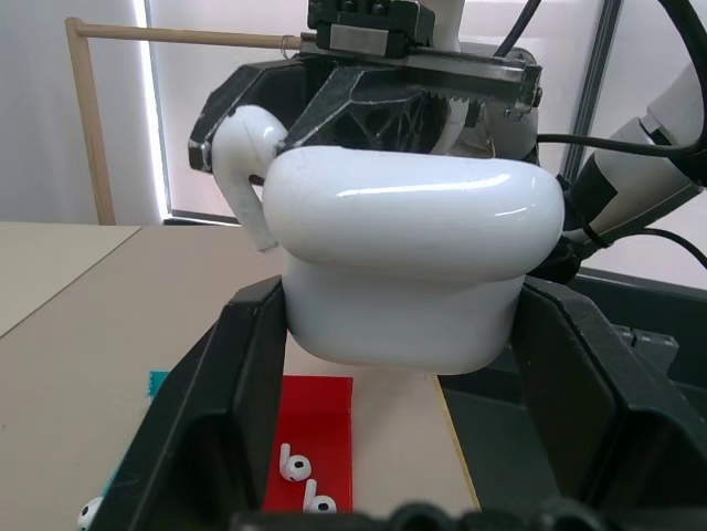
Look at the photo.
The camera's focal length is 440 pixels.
[INFO] farther one between the spot at pixel [80, 51] and the spot at pixel [414, 407]: The spot at pixel [80, 51]
[INFO] depth at the spot at pixel [366, 461]: 0.28 metres
[INFO] the spot at pixel [347, 449] z distance from camera: 0.28 metres
[INFO] estimated 3D distance, the spot at pixel [80, 51] to the spot at pixel [414, 407]: 0.90 metres
[INFO] camera range to the spot at pixel [73, 23]: 0.79 metres
[INFO] the spot at pixel [64, 431] depth (from camera): 0.29 metres
[INFO] the spot at pixel [590, 385] depth from viewpoint: 0.06 metres
[INFO] Distance (the spot at pixel [347, 449], the spot at pixel [73, 23]): 0.92 metres
